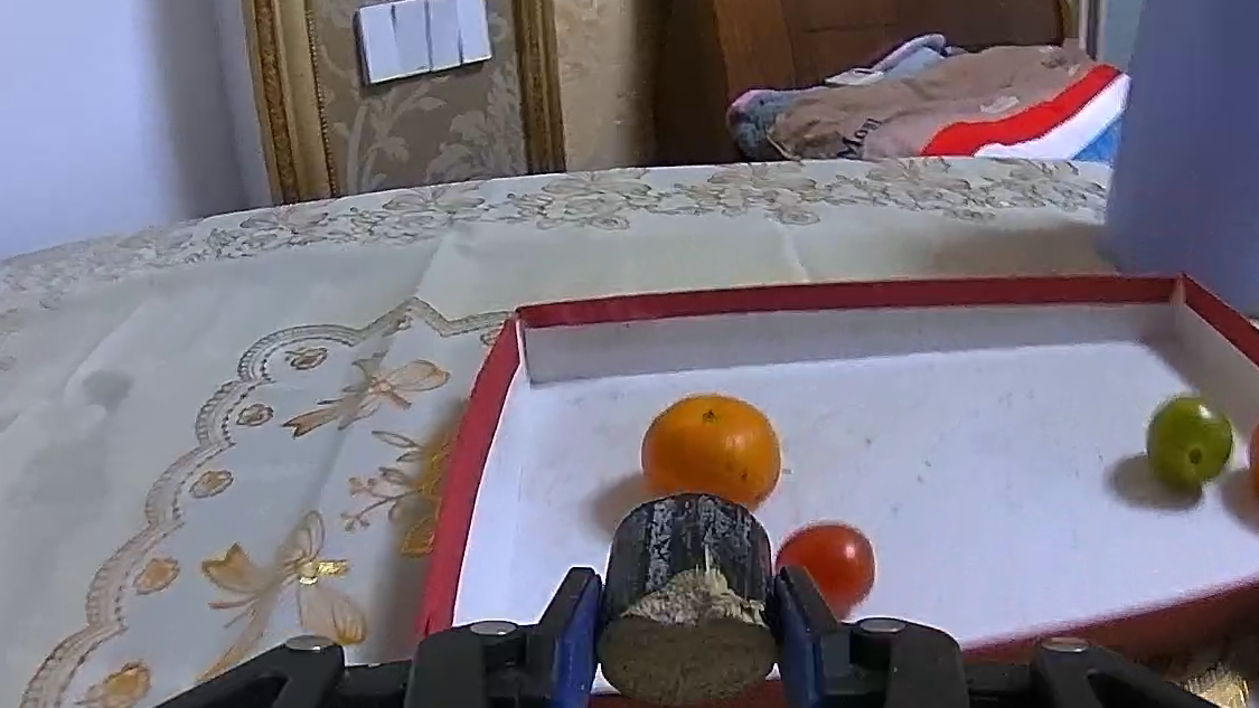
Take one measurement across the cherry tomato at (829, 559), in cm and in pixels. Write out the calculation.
Real size ≈ 2.6 cm
Opposite edges: (795, 532), (869, 590)
Apparent size = √((869 − 795)² + (590 − 532)²) = 94 px
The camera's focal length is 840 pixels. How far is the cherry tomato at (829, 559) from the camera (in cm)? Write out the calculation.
Distance = focal length × real size / apparent size = 840 × 2.6 / 94 = 23.2 cm
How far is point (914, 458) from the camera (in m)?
0.293
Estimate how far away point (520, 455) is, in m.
0.297
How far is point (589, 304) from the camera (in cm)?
33.1
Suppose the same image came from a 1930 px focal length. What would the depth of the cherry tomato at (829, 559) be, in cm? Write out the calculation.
Distance = focal length × real size / apparent size = 1930 × 2.6 / 94 = 53.4 cm
